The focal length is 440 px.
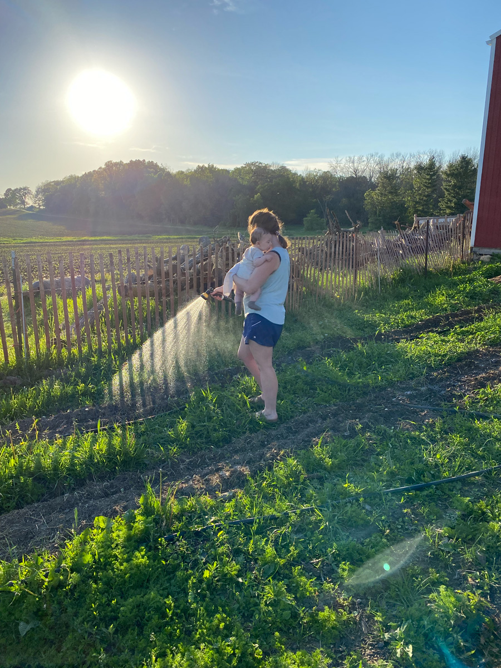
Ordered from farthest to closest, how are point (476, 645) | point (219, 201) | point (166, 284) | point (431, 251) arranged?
1. point (219, 201)
2. point (431, 251)
3. point (166, 284)
4. point (476, 645)

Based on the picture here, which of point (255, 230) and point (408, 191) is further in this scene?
point (408, 191)

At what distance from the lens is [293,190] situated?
49.9m

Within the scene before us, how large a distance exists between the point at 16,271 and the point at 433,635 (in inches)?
245

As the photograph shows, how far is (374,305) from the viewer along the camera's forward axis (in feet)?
32.3

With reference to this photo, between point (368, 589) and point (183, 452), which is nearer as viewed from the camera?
point (368, 589)

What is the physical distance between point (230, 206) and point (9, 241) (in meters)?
27.7

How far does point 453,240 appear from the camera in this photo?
14.0 meters

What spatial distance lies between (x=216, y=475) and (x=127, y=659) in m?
1.50

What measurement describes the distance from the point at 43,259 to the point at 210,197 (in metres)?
35.5

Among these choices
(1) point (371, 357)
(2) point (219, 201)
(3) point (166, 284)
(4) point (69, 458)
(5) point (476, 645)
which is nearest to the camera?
(5) point (476, 645)

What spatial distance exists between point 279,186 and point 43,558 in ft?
165

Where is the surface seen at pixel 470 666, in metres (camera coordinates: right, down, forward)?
(1.02, 1.53, 2.01)

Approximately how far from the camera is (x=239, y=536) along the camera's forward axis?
278cm

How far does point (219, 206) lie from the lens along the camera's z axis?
54.7m

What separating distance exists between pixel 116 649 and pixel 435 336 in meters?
6.03

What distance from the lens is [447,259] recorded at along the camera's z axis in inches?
537

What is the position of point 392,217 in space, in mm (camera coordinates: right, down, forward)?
(13917, -11411, 42625)

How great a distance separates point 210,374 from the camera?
5.73 m

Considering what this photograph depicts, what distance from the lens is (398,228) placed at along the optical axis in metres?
14.6

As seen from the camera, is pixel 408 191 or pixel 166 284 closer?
pixel 166 284

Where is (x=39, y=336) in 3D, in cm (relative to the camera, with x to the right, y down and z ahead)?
(-332, 4, 684)

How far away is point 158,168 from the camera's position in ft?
200
